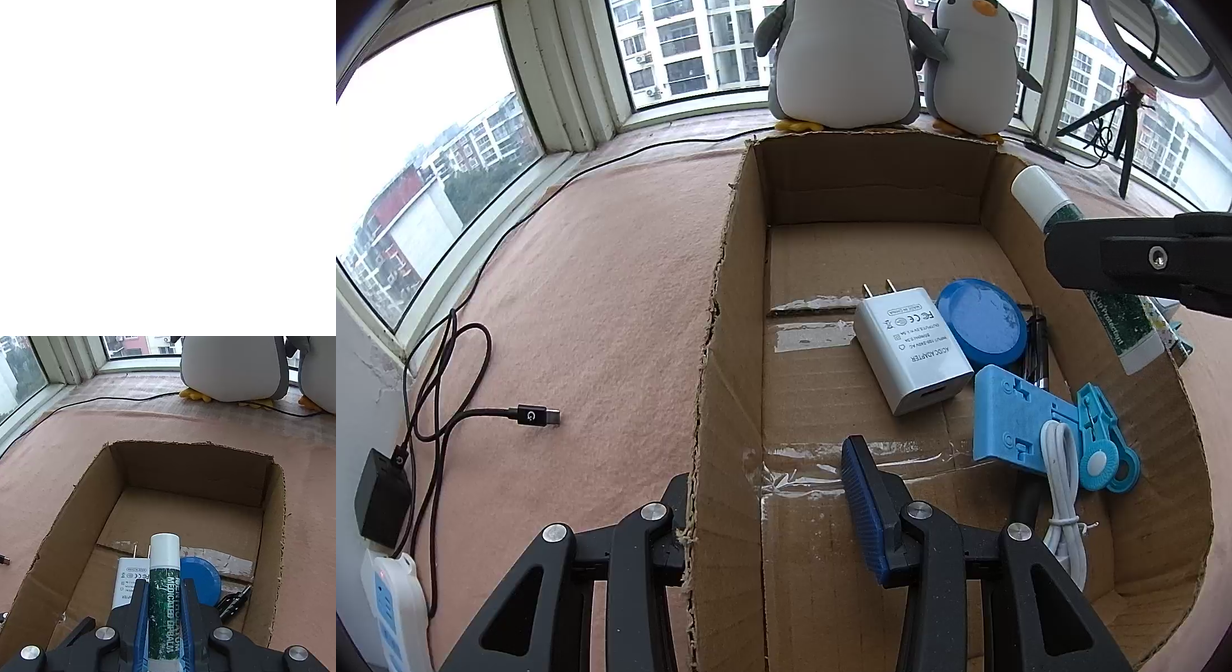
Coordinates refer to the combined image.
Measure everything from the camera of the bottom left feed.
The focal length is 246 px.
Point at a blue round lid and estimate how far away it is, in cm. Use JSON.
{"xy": [202, 579], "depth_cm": 18.7}
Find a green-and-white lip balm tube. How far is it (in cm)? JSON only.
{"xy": [162, 600], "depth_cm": 11.0}
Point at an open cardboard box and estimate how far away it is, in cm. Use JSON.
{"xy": [275, 548], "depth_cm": 15.5}
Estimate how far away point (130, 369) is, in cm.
48.3
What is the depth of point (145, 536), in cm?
23.5
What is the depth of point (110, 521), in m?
0.251
